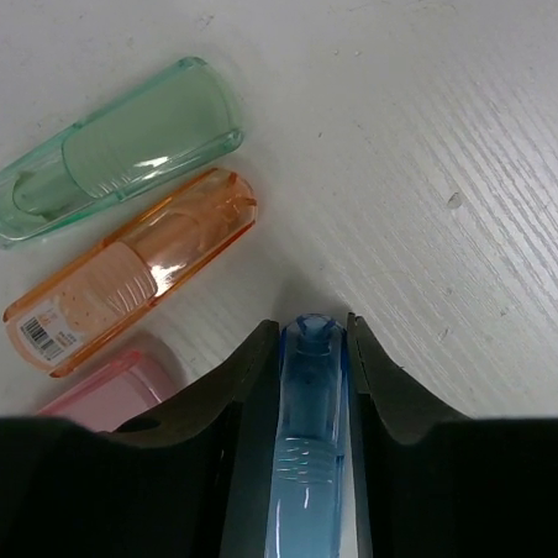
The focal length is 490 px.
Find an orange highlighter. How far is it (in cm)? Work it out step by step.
Pixel: (89, 301)
Edges: (20, 353), (250, 188)
Size in the image = √((250 - 20)² + (353 - 188)²) = 283 px
Physical size ≈ 8.3 cm
Depth = focal length · physical size / size in the image = 490 · 8.3 / 283 = 14.4 cm
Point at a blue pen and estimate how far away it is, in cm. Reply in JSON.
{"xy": [303, 527], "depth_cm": 13.7}
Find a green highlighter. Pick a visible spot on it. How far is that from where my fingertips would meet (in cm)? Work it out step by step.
Where the fingertips would meet: at (314, 328), depth ≈ 14.9 cm
Green highlighter: at (177, 122), depth ≈ 12.9 cm
Ahead = object depth - fingertip depth = 12.9 - 14.9 = -2.0 cm
Right of the fingertips ≈ -3.6 cm
Down from the fingertips ≈ -5.7 cm
Distance = √(ahead² + right² + down²) = √((-2.0)² + (-3.6)² + (-5.7)²) = 7.0 cm
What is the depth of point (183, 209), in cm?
13.8
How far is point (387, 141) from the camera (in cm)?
14.3
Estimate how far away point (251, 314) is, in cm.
15.3
